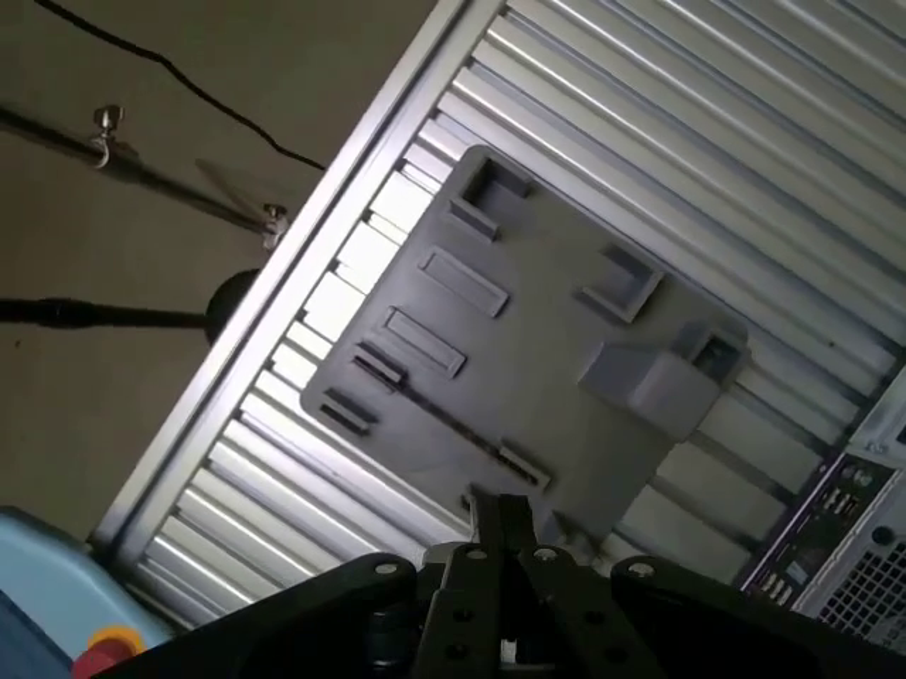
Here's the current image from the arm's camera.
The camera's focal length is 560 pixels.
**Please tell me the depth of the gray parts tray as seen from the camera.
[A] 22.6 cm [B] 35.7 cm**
B

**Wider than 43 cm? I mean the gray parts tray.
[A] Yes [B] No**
B

